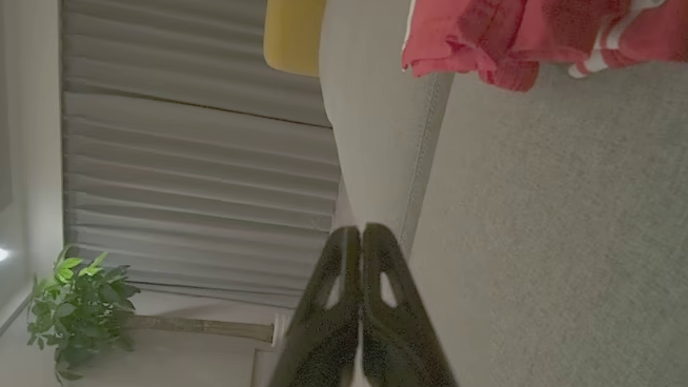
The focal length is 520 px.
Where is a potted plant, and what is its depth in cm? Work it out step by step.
Position in the image: (82, 307)
Edge pixels: (72, 380), (89, 262)
Size in pixels = √((89 - 72)² + (380 - 262)²) = 119 px
True size ≈ 75.6 cm
Distance = focal length · true size / size in pixels = 520 · 75.6 / 119 = 330.4 cm
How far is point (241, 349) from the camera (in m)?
3.79
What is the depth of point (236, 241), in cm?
423.3
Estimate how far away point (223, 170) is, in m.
4.00
